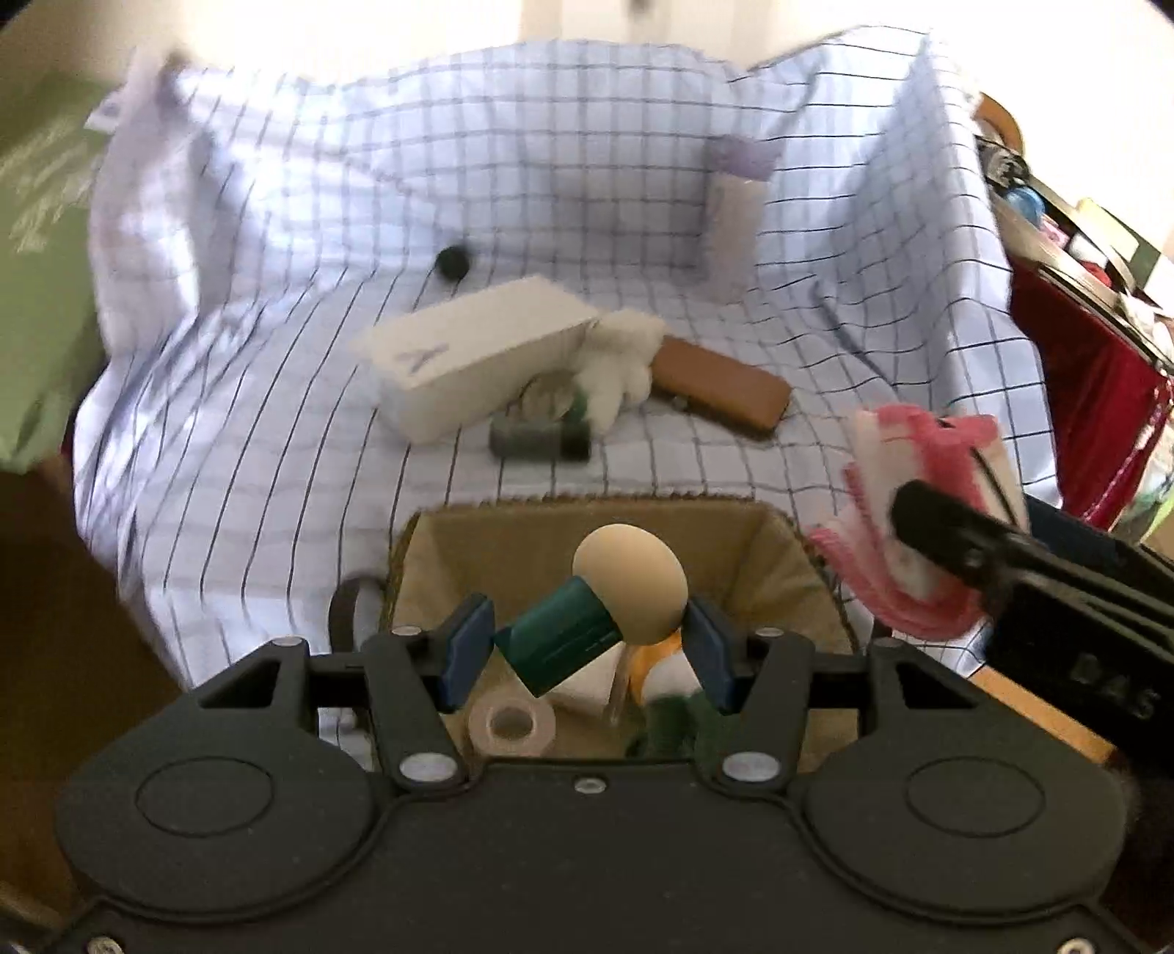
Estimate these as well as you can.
Q1. Looking at the picture, what's the actual width of the white plush seen at (616,362)? Report lengths in millimetres.
A1. 62

Q2. the box seen at (795,557) or the mushroom toy seen at (599,605) nearer to camera
A2. mushroom toy

Q3. What depth does the camera see the white plush seen at (616,362) at? Report lengths in millimetres.
A3. 399

